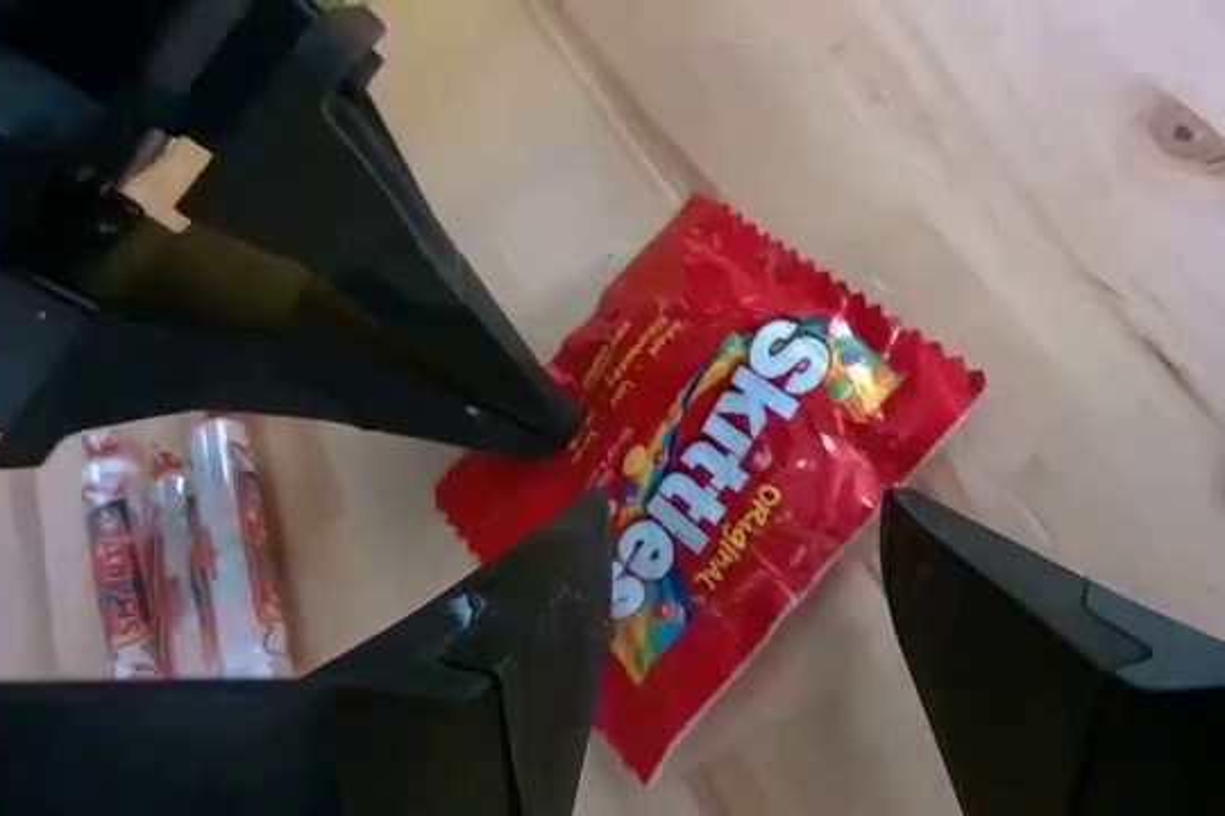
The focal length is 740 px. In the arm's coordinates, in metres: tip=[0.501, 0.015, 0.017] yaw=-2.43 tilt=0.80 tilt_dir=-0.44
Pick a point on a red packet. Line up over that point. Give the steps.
Red packet: at (711, 474)
Going straight down, the gripper lands at: (796, 548)
Gap right in the image ≈ -0.015 m
Gap up in the image ≈ 0.013 m
Image right, in the arm's axes = (cos(yaw), sin(yaw)) = (cos(-2.43), sin(-2.43)) = (-0.757, -0.653)
Image up, in the arm's axes = (-sin(yaw), cos(yaw)) = (0.653, -0.757)
Move = gap right × image right + gap up × image up = -0.015 × (-0.757, -0.653) + 0.013 × (0.653, -0.757) = (0.020, 0.000) m
Target = tip + move = (0.501, 0.015) + (0.020, 0.000) = (0.521, 0.015) m
Distance to move = √(0.020² + 0.000²) = 0.02000 m
Lined up before moving (within 0.02 m)? 0.02000 ≥ 0.02, so no
